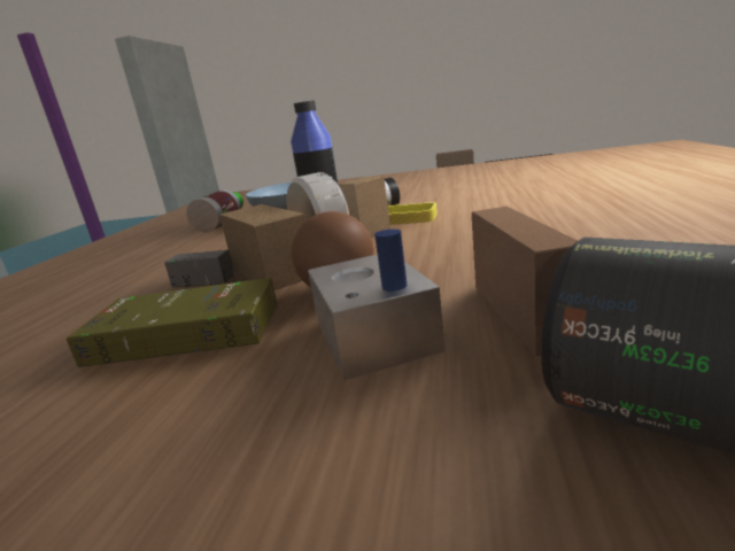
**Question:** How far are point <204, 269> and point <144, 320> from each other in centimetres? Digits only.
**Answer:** 12.9

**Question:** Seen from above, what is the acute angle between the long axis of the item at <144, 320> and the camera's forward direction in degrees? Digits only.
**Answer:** 88

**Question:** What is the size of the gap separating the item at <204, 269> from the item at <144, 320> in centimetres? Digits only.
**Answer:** 6.9

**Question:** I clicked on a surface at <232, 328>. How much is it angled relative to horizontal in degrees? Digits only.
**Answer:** 90

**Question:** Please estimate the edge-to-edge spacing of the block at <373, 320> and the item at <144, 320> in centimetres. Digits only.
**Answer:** 3.8

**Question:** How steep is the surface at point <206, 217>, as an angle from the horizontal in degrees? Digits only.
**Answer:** 90

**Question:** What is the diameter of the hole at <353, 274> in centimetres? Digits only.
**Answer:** 2.7

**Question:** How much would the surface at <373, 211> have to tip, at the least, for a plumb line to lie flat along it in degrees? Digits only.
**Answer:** 0

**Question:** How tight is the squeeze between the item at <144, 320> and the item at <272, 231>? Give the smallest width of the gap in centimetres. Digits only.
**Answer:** 2.8

